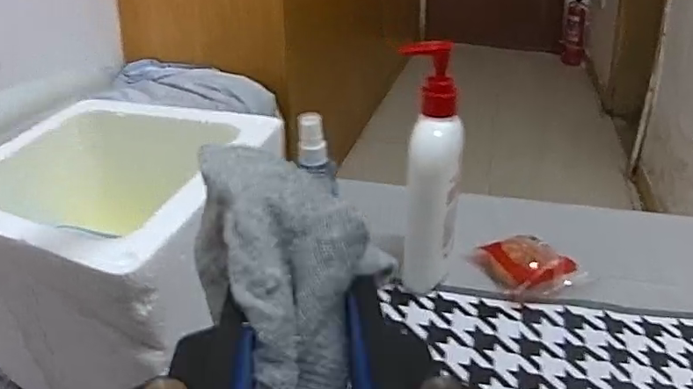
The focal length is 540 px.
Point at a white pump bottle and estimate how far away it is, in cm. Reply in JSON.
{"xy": [433, 193], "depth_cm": 38.6}
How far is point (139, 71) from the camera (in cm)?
165.3
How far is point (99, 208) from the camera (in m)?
0.42
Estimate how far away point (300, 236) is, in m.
0.11
